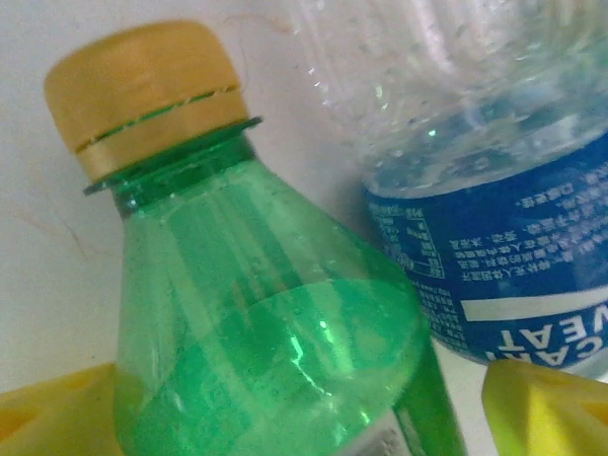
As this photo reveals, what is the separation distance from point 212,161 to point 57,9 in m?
0.059

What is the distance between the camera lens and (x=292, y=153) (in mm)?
111

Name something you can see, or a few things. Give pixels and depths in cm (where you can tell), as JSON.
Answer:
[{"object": "green bottle", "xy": [273, 333], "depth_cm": 5.6}, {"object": "clear blue-labelled bottle", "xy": [485, 212]}]

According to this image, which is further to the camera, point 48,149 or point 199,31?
point 48,149

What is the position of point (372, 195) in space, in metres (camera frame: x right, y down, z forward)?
(0.017, -0.008, 0.098)

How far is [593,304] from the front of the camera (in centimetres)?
7.7

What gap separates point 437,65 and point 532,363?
6.6cm

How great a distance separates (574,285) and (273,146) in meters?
0.076

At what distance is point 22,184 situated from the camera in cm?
8.7

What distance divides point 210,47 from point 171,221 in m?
0.028

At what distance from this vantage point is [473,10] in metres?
0.070

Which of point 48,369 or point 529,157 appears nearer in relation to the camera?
point 529,157

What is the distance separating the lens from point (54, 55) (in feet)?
0.285

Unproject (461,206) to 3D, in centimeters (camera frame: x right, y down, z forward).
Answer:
(3.1, -0.4, 7.8)

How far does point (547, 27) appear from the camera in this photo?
0.221 ft

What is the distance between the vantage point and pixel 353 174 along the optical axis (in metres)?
0.119

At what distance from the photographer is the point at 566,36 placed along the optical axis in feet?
0.221
